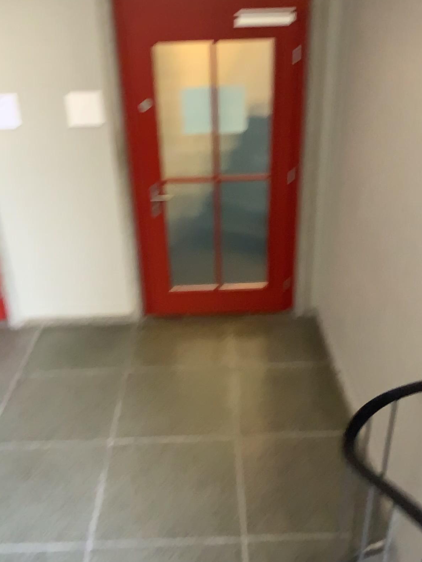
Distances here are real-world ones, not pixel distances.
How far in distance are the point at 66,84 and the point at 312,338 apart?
2411mm

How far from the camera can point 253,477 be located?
2.98 meters

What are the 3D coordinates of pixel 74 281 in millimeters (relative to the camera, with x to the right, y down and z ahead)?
(-1019, 7, 4258)

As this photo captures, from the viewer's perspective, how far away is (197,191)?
4.04 m

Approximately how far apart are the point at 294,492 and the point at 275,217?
195 centimetres

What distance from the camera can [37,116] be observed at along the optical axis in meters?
3.70

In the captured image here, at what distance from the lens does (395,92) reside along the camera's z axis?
2.39m

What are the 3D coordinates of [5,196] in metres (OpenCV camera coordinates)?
(-1.42, -0.58, 3.95)

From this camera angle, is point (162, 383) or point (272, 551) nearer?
point (272, 551)

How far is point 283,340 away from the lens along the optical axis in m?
4.18

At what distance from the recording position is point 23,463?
123 inches

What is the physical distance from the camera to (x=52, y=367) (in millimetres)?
3927

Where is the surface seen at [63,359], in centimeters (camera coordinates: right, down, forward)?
(-104, 55, 402)

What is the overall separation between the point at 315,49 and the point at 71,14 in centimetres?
150

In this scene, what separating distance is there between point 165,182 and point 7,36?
4.33ft

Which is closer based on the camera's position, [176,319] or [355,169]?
[355,169]

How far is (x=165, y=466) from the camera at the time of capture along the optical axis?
10.1 ft

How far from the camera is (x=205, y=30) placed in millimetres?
3553

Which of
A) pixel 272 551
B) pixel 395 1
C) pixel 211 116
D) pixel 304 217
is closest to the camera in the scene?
pixel 395 1

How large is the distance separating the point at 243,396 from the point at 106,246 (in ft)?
4.89

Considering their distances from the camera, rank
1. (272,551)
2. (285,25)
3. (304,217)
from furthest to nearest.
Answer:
(304,217) > (285,25) > (272,551)

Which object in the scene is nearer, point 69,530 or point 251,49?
point 69,530

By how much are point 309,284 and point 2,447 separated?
7.71 ft
